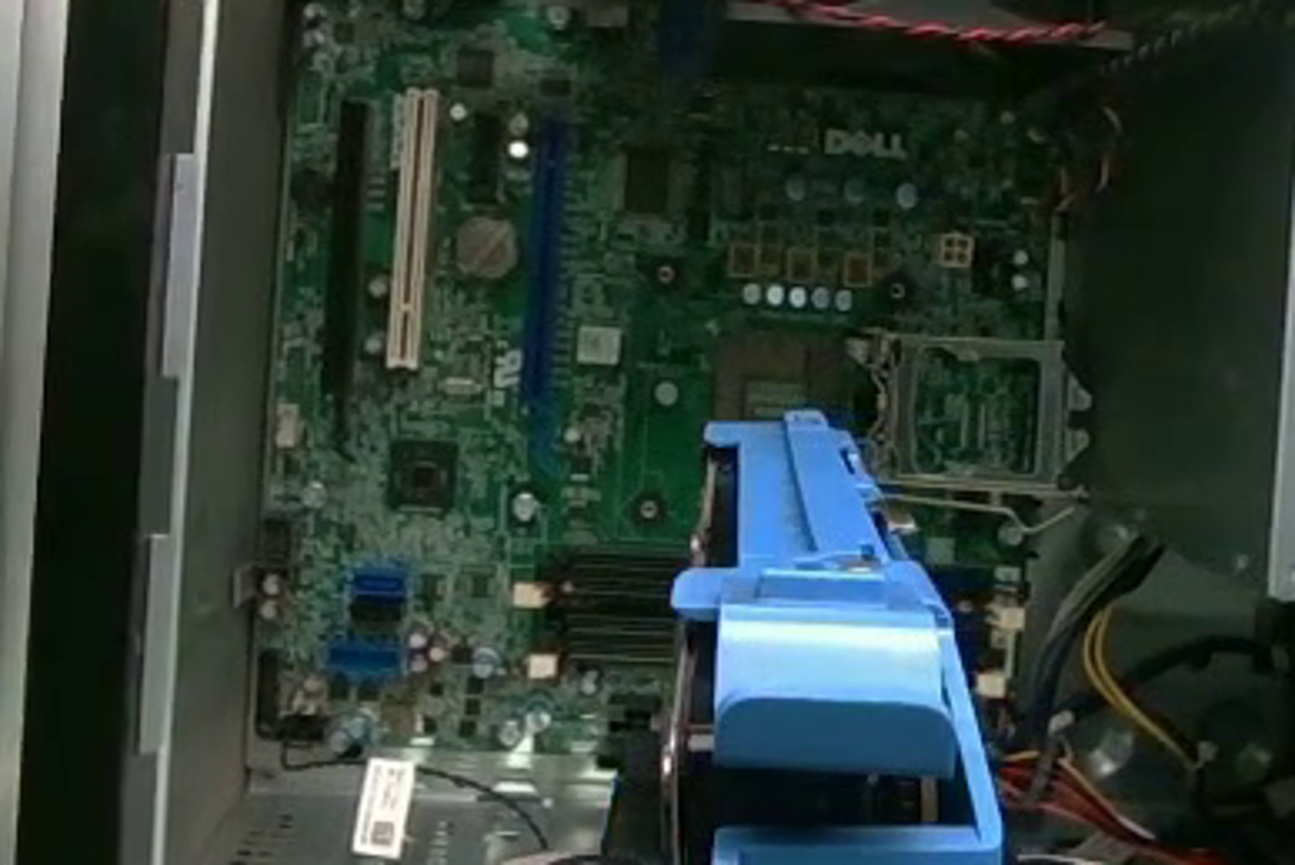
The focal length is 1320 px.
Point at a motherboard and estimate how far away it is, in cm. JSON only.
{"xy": [575, 242], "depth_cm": 41.7}
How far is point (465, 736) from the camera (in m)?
0.415
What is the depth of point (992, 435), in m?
0.427
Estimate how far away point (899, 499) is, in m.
0.423
